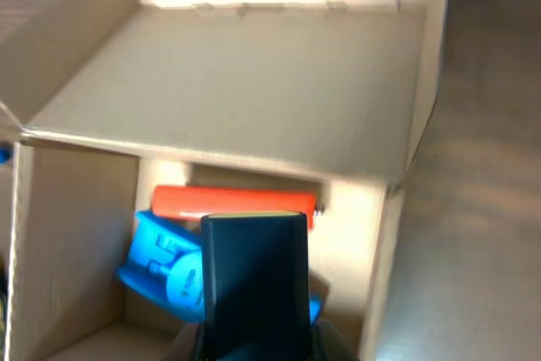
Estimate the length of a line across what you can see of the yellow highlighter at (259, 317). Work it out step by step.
True size ≈ 2.2 cm
Edges: (206, 319), (308, 316)
Size in pixels = √((308 - 206)² + (319 - 316)²) = 102 px
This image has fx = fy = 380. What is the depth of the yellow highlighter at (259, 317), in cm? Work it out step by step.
Depth = focal length · true size / size in pixels = 380 · 2.2 / 102 = 8.2 cm
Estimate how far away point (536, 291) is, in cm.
21.9
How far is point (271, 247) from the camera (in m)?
0.08
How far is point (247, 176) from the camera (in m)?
0.27
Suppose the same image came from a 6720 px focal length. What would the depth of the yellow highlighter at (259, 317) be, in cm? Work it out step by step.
Depth = focal length · true size / size in pixels = 6720 · 2.2 / 102 = 144.9 cm
